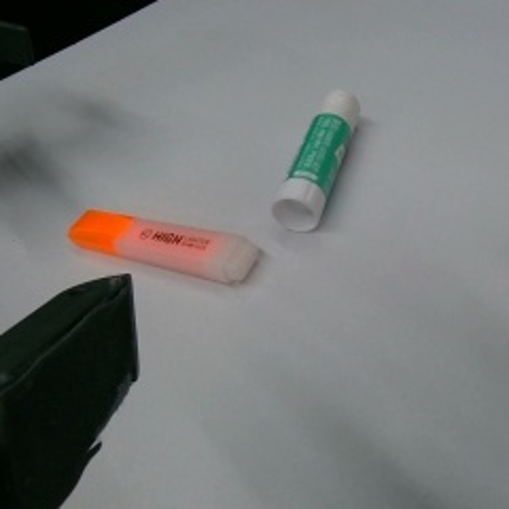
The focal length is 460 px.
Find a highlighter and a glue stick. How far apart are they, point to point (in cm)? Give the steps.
Highlighter: at (211, 255), depth: about 22.4 cm
Glue stick: at (304, 191), depth: about 22.7 cm
Difference in the image plane: about 5.5 cm
Depth difference = 22.7 - 22.4 = 0.3 cm
Total distance = sqrt(difference in the image plane^2 + depth difference^2) = sqrt(5.5^2 + 0.3^2) = 5.5 cm
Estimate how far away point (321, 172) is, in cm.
23.7
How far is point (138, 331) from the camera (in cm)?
22.2
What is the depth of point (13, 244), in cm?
29.3
